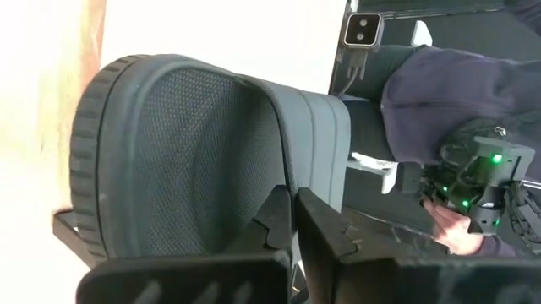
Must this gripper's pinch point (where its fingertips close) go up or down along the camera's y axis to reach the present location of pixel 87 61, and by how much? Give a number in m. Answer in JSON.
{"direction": "up", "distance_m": 0.068}

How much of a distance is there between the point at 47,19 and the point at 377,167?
139.6 centimetres

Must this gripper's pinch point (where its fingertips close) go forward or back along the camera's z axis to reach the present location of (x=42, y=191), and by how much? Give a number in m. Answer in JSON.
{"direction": "forward", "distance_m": 0.029}

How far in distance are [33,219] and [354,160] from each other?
1.435m

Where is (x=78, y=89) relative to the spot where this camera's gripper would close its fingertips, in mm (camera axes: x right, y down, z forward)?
(-112, -53, 32)

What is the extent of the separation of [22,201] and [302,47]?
28.2 centimetres

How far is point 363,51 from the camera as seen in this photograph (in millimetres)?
375

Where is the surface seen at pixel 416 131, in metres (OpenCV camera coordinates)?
(0.408, -0.067, 0.773)

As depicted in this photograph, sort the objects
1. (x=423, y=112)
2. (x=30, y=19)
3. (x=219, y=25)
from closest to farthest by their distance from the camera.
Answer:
(x=30, y=19) < (x=219, y=25) < (x=423, y=112)

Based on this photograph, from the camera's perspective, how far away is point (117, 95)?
0.261ft

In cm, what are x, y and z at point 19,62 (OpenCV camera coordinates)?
(-11.3, -4.1, 12.1)

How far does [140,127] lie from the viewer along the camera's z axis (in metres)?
0.082

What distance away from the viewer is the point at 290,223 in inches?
2.97

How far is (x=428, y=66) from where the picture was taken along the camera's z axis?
75.5 cm

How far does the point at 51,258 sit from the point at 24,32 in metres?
0.115

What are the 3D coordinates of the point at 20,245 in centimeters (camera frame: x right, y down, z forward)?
(-12.6, 4.5, 13.5)

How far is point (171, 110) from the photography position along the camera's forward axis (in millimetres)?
89

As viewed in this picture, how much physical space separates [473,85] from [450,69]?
76mm

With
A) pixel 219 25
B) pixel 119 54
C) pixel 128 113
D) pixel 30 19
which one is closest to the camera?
pixel 128 113

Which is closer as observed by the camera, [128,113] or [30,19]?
[128,113]

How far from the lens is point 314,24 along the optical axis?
326 millimetres

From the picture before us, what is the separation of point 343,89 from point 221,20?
236 millimetres

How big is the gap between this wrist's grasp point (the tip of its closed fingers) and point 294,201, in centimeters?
1.4

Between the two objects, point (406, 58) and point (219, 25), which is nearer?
point (219, 25)

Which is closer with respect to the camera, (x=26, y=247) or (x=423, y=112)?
(x=26, y=247)

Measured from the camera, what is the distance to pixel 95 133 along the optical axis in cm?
7.9

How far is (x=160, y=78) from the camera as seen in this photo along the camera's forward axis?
84mm
